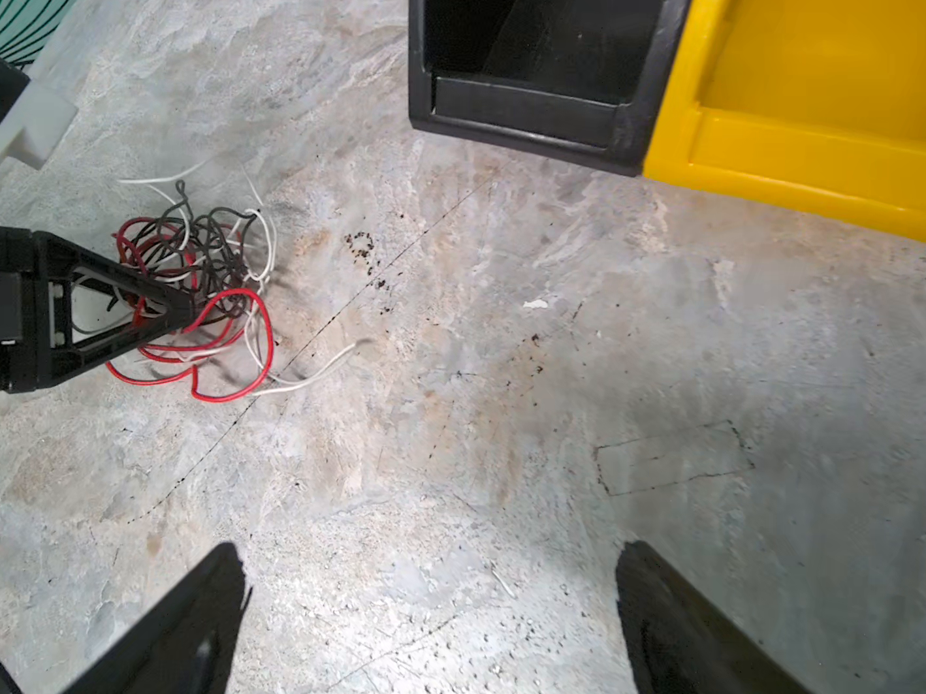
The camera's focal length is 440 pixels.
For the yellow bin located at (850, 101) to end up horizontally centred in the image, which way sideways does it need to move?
left
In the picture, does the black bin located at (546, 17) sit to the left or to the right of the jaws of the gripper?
right
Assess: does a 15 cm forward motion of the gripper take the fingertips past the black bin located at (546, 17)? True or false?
false
